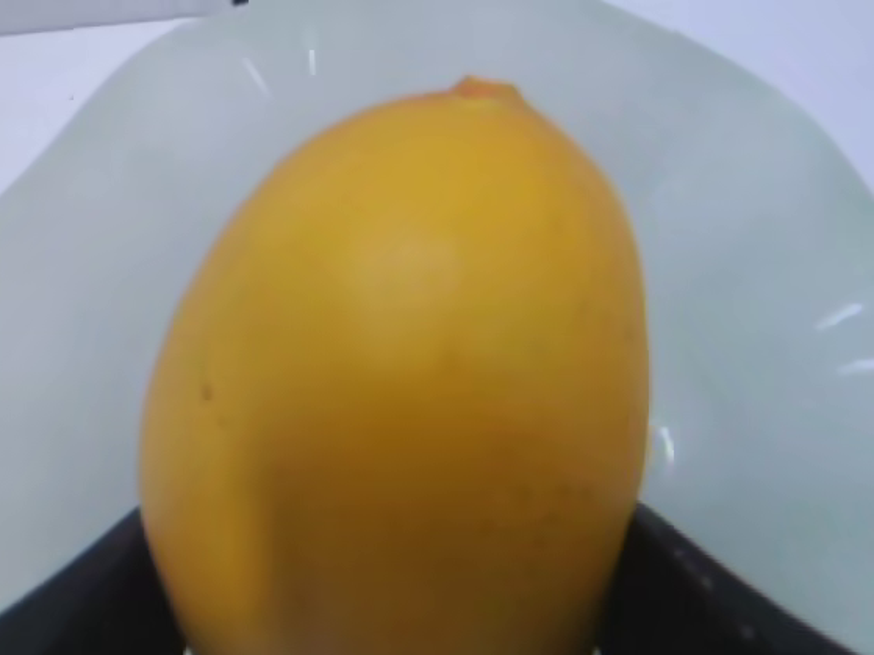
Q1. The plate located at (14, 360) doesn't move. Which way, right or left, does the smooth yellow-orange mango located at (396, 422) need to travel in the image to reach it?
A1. left

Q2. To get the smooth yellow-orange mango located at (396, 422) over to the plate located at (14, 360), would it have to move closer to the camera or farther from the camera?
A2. farther

